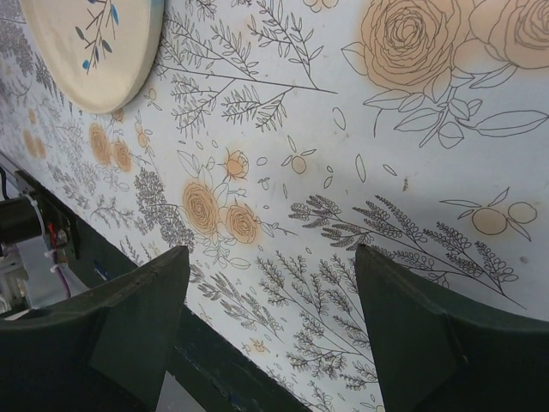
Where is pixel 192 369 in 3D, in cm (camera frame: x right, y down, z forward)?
(-8.2, 16.0, 33.6)

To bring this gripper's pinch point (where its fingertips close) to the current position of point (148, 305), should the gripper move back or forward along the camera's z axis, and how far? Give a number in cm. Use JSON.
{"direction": "back", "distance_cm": 4.7}

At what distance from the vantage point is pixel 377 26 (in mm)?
131

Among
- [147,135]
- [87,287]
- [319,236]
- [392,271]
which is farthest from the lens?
[87,287]

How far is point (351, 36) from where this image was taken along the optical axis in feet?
0.456

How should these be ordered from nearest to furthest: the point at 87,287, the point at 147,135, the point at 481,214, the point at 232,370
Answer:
the point at 481,214
the point at 147,135
the point at 232,370
the point at 87,287

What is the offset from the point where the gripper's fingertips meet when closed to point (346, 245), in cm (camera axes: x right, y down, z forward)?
(3.8, -0.1, 2.4)

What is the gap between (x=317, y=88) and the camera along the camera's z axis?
15.6cm

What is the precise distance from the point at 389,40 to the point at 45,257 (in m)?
0.667

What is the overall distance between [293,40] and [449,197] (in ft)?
0.323

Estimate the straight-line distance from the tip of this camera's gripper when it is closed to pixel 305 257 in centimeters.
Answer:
4.8

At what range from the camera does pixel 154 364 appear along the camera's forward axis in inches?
4.23

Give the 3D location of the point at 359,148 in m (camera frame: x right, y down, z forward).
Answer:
(0.038, -0.027, 0.152)

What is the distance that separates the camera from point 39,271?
67.1 centimetres

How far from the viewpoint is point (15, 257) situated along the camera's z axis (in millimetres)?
750

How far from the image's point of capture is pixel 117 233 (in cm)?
35.1

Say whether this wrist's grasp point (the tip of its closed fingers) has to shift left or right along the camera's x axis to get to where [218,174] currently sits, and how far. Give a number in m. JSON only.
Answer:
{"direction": "left", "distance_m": 0.035}

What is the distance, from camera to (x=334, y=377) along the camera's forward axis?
0.208m

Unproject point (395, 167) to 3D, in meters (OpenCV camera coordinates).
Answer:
(0.052, -0.018, 0.144)

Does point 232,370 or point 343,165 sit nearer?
point 343,165

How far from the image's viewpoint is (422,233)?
0.145 metres

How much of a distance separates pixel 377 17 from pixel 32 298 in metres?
0.962

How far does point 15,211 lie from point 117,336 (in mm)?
486

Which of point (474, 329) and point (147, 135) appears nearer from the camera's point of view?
point (474, 329)

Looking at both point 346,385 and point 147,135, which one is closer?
point 346,385

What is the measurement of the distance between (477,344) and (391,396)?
0.056 meters

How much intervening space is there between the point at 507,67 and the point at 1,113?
2.048 feet
